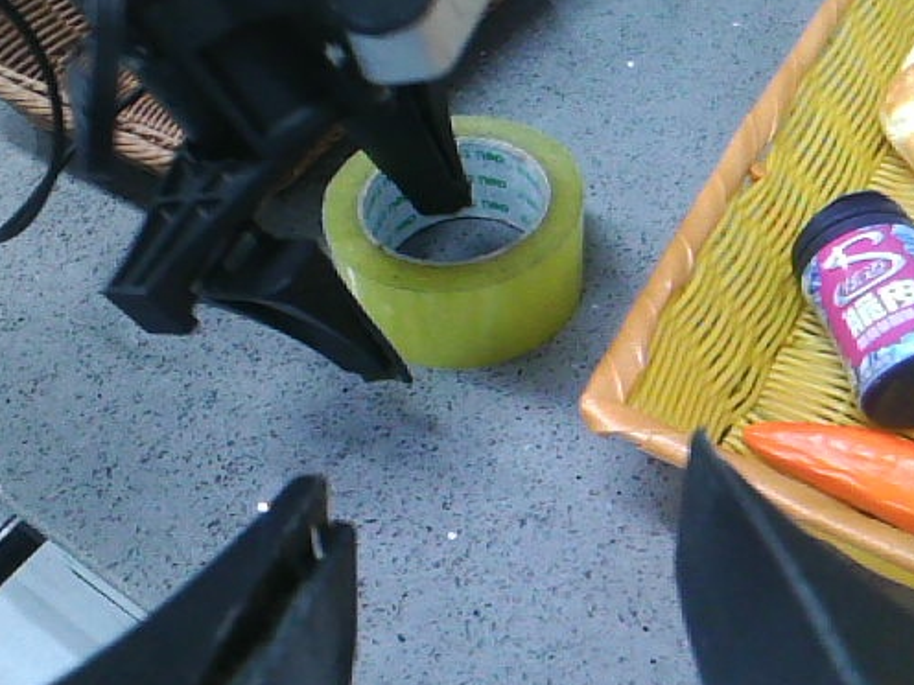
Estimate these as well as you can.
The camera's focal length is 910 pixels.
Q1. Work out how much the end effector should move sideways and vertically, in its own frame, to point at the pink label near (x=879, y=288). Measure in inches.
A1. To center the pink label near (x=879, y=288) on the tool axis, the gripper moves 5.2 inches to the right and 1.7 inches down.

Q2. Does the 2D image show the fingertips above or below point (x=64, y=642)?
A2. In the 2D image, the fingertips are above point (x=64, y=642).

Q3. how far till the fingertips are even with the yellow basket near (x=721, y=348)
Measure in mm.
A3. 207 millimeters forward.

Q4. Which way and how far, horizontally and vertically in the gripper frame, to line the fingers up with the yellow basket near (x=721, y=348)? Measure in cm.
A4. It's 8.0 centimeters to the right and 6.8 centimeters down in the gripper's frame.

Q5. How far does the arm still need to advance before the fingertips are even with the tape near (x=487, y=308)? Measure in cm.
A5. That'd be 23.2 centimeters.

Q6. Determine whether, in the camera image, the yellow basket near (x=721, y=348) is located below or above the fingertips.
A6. In the camera image, the yellow basket near (x=721, y=348) is above the fingertips.

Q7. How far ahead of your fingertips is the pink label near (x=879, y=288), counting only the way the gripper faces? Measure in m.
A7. Looks like 0.206 meters.

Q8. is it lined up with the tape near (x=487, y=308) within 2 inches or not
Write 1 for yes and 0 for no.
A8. 0

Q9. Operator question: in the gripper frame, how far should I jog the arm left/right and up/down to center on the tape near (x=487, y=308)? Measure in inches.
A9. The alignment correction needed for the tape near (x=487, y=308) in gripper coordinates is 0.3 inches to the left and 2.4 inches down.

